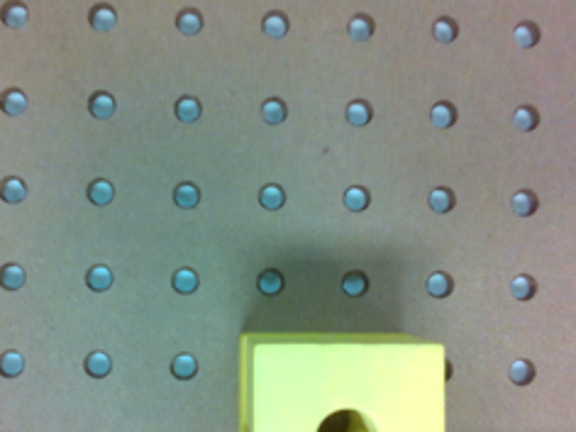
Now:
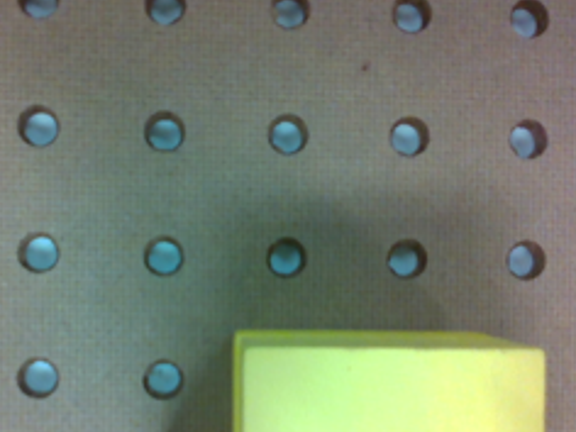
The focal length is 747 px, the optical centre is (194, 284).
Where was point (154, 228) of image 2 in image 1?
[179, 261]
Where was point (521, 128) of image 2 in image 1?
[438, 190]
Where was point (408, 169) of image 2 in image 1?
[356, 221]
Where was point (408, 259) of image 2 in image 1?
[357, 283]
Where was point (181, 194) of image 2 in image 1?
[197, 237]
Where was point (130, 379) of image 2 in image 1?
[161, 366]
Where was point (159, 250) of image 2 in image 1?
[182, 276]
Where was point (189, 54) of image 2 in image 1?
[203, 142]
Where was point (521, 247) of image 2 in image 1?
[437, 275]
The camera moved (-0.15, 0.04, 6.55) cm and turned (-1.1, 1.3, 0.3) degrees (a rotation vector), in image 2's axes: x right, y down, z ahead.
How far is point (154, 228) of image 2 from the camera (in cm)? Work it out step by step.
In image 1: (179, 261)
Lens distortion: small
With the camera's turn undone = (179, 261) rotated by (1.1, -1.3, -0.3) degrees = (162, 247)
Parallax in y = 247 − 228 = 19 px
Pixels from centre = 247 − 284 = -37 px
Depth = (focal length × move down − pixels from centre × move ahead) / parallax = (747 × 0.04 − (-37) × 6.55) / 19 = (29.88 − (-242.35)) / 19 = 272.23 / 19 = 14.3 cm
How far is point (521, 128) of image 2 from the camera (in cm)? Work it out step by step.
In image 1: (438, 190)
Lens distortion: small
With the camera's turn undone = (438, 190) rotated by (1.1, -1.3, -0.3) degrees = (419, 175)
Parallax in x = 419 − 521 = -102 px
Pixels from centre = 419 − 194 = 225 px
Depth = (focal length × move right − pixels from centre × move ahead) / parallax = (747 × (-0.15) − 225 × 6.55) / (-102) = (-112.05 − 1473.75) / (-102) = -1585.8 / (-102) = 15.5 cm
